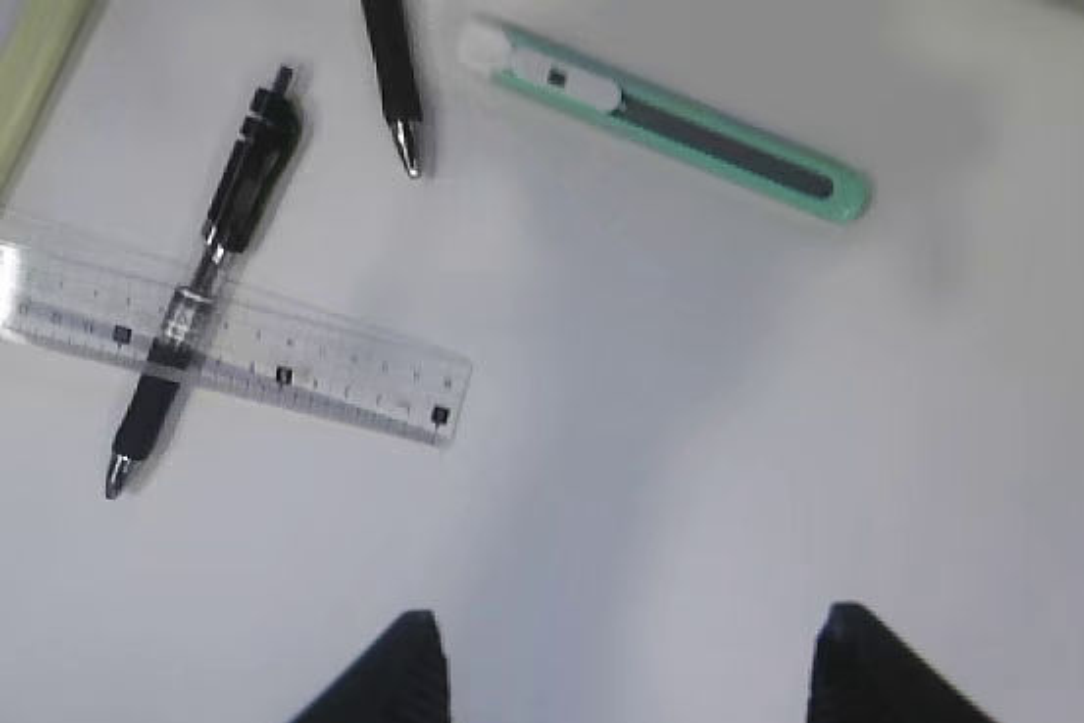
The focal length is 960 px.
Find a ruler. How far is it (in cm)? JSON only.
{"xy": [85, 298], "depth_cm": 31.3}
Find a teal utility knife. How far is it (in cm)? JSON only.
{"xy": [542, 69], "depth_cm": 28.8}
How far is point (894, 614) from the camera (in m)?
0.306
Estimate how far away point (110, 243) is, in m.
0.311
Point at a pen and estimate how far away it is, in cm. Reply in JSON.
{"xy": [271, 126], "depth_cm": 29.4}
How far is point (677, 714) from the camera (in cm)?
31.5
